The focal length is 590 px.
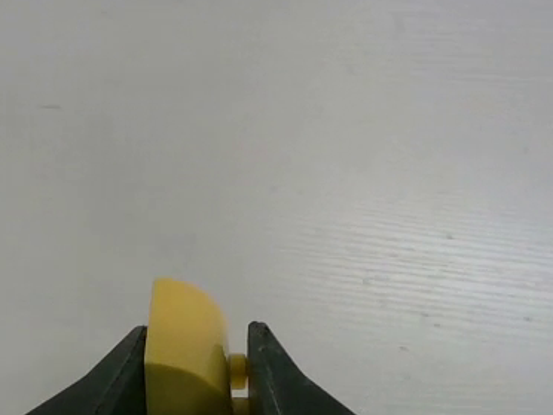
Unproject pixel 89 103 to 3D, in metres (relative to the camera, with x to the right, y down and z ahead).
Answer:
(-0.109, -0.060, 0.340)

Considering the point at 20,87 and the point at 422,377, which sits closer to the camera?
the point at 422,377

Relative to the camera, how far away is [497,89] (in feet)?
1.101

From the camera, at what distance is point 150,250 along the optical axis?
0.319m

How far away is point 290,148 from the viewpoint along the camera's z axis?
0.331m

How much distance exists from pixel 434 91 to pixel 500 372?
153 millimetres

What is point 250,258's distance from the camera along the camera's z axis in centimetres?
31.7

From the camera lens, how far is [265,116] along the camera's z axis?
1.101 ft

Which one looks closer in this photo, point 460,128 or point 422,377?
point 422,377

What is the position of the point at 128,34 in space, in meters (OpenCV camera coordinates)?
(-0.087, -0.101, 0.349)

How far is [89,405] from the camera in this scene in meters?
0.088

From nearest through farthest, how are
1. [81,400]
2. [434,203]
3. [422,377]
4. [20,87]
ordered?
[81,400] → [422,377] → [434,203] → [20,87]

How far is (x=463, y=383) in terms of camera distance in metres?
0.301

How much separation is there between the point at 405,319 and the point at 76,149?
20.5cm

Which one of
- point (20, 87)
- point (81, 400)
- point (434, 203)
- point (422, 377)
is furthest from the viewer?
point (20, 87)

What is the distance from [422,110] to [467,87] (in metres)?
0.027

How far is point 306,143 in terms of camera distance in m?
0.331

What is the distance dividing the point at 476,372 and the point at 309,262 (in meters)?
0.101

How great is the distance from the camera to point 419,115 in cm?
33.3

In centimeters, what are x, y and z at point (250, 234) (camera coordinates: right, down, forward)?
(-1.5, 1.5, 32.0)

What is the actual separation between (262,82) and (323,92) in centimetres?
3.5

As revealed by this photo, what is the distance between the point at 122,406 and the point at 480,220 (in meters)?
0.265

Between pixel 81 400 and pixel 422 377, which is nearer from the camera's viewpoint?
pixel 81 400
